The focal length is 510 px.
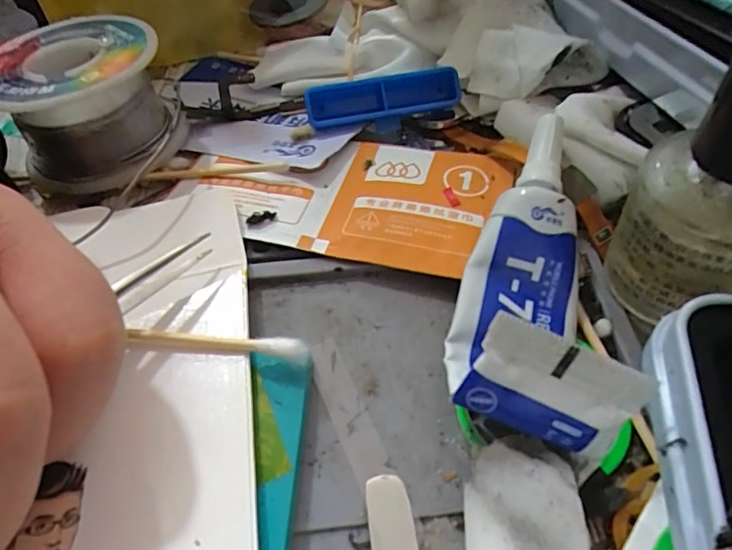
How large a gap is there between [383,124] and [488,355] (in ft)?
0.354

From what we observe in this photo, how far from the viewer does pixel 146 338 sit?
0.116m

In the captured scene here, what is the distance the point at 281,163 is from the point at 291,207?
0.061 ft

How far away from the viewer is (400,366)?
0.400 feet

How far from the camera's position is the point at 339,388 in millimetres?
119

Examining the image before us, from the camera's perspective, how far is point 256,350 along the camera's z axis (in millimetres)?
114

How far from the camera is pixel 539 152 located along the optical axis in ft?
0.444

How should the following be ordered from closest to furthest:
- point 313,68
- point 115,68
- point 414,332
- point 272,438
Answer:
point 272,438, point 414,332, point 115,68, point 313,68

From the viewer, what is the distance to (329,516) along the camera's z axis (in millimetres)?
103

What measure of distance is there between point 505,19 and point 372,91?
0.176ft

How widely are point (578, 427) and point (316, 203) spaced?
9.2cm

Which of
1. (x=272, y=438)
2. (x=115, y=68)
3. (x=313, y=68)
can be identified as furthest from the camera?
(x=313, y=68)

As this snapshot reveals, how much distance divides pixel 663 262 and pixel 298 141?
0.365ft

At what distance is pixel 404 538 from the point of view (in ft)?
0.321

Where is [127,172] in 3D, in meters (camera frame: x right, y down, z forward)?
(-0.077, -0.033, 0.165)

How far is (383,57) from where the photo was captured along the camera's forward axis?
0.618 ft

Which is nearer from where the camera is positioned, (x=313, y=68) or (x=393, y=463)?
(x=393, y=463)

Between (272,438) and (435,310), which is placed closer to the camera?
(272,438)

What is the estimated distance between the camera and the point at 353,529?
0.102 m

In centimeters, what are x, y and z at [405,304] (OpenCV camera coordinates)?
(1.0, 0.8, 13.3)

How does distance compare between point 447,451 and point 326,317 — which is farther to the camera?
point 326,317

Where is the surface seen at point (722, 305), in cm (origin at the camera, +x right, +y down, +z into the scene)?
(6.8, 0.6, 9.8)
